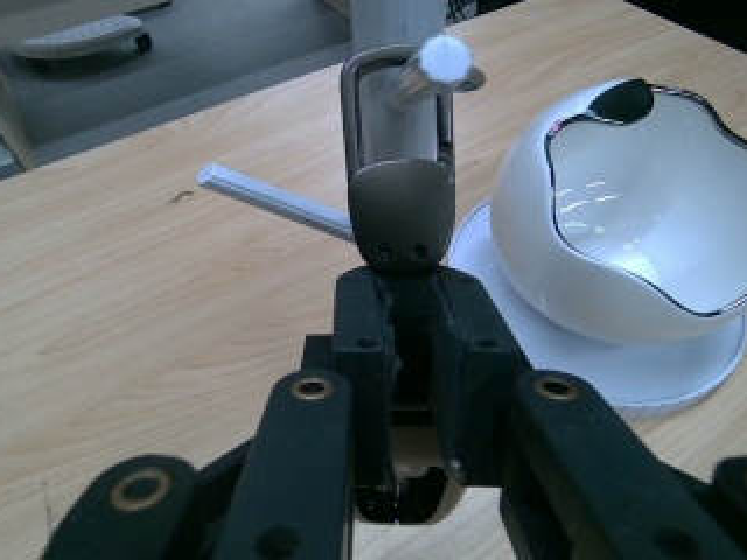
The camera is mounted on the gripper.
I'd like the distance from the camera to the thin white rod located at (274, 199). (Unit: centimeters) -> 14.2 centimeters.
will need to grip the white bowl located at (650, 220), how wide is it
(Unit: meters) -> 0.122 meters.
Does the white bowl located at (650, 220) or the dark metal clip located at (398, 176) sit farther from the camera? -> The white bowl.
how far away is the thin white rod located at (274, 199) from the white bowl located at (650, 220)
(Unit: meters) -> 0.249 meters.
